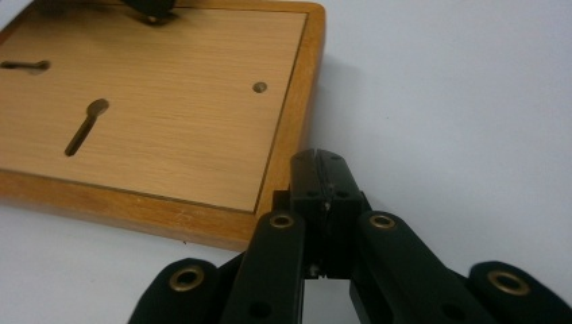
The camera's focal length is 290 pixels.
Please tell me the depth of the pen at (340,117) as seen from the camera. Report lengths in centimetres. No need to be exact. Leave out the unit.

can't see any pen

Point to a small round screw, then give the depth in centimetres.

(259,87), 11 centimetres

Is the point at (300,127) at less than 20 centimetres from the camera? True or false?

true

